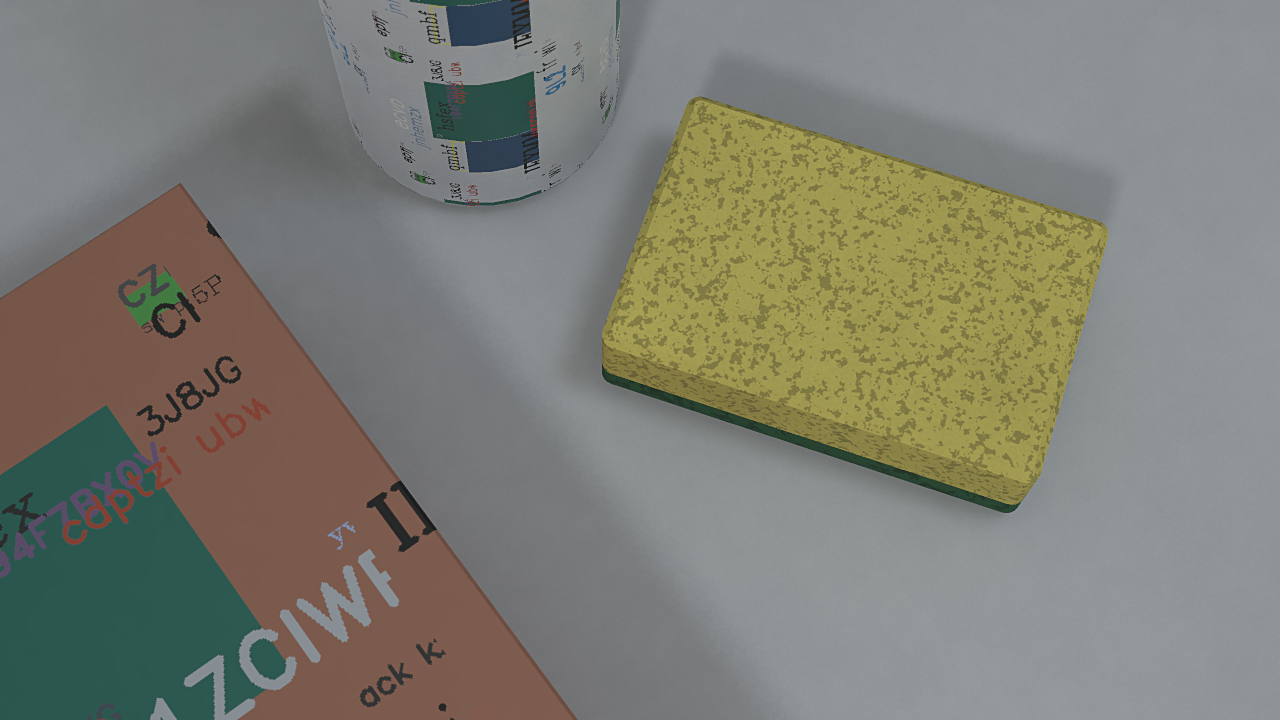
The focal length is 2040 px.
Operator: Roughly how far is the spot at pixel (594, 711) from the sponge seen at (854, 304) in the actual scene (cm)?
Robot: about 10.6 centimetres
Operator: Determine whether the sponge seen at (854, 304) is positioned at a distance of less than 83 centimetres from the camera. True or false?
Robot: true
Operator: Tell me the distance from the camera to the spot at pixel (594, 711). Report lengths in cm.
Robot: about 44.6 centimetres
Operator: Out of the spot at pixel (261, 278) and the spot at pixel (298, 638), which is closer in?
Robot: the spot at pixel (298, 638)
